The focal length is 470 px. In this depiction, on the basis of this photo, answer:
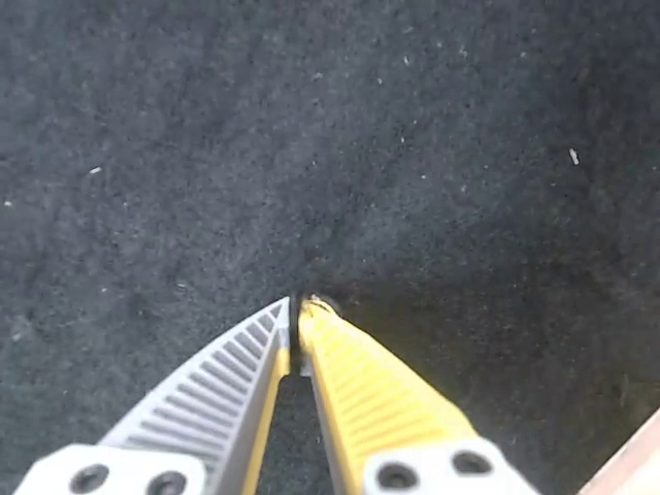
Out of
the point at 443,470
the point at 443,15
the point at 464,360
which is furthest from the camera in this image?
the point at 464,360

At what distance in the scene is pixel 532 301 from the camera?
0.127 metres

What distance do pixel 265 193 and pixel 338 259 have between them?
25mm

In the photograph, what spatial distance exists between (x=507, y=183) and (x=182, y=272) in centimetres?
8.7

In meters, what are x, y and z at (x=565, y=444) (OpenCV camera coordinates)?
(0.072, 0.059, 0.137)

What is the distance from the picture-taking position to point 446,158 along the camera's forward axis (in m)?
0.117

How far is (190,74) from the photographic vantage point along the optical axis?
112mm

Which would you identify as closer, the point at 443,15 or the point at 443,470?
the point at 443,470

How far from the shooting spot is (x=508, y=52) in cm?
11.2

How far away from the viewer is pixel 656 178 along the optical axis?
4.72 inches

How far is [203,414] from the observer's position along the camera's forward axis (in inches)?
3.34

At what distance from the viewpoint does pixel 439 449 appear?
0.247ft

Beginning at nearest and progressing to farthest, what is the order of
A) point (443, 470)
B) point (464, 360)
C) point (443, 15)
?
point (443, 470), point (443, 15), point (464, 360)

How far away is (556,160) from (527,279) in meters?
0.032

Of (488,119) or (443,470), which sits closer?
(443,470)

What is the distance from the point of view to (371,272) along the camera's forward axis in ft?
0.405

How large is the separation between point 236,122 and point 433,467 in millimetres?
85

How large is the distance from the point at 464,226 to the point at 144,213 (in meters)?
0.082

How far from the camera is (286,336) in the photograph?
11.2 cm

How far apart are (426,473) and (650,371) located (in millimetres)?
99

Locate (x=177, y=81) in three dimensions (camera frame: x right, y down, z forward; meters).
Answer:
(-0.034, -0.038, 0.112)

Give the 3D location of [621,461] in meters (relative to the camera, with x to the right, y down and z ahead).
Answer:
(0.088, 0.064, 0.136)

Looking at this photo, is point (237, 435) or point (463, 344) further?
point (463, 344)
